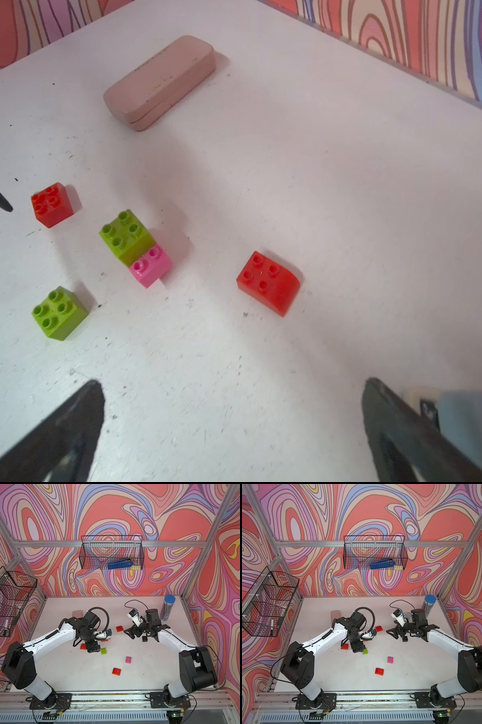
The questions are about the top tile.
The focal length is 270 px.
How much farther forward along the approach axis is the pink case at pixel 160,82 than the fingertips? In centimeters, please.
35.0 cm
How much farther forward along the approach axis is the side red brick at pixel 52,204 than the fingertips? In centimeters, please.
21.8 cm
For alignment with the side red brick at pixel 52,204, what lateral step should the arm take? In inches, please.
left by 8.0 in
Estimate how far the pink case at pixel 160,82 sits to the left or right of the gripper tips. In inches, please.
left by 4.1 in
